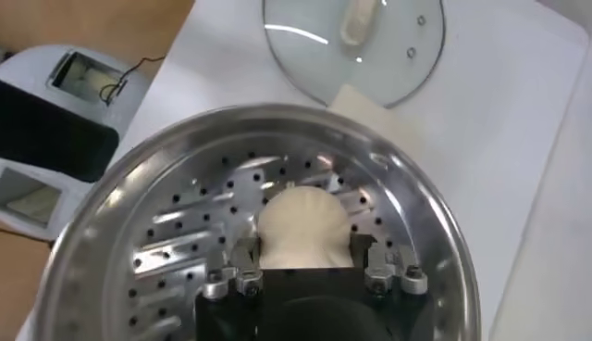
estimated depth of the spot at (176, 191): 0.275m
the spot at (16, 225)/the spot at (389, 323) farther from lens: the spot at (16, 225)
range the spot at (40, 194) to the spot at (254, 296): 1.174m
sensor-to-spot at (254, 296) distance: 0.145m
